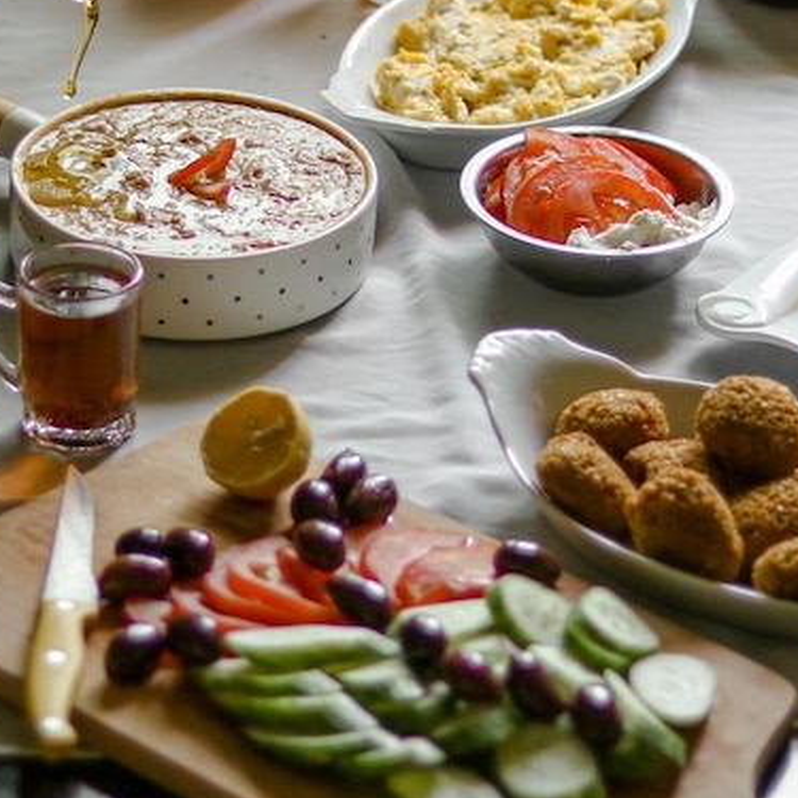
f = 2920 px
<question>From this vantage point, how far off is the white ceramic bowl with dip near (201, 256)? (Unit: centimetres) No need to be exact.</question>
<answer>144 centimetres</answer>
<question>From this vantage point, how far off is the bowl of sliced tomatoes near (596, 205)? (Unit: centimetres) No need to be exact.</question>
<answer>151 centimetres</answer>
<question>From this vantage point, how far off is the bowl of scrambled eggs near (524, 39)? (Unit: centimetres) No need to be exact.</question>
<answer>168 centimetres</answer>
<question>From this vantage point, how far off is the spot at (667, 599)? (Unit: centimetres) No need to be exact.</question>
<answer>128 centimetres</answer>
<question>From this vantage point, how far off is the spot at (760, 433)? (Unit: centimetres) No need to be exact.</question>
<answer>130 centimetres</answer>
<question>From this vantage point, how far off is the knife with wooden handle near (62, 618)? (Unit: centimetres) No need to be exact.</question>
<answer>123 centimetres</answer>
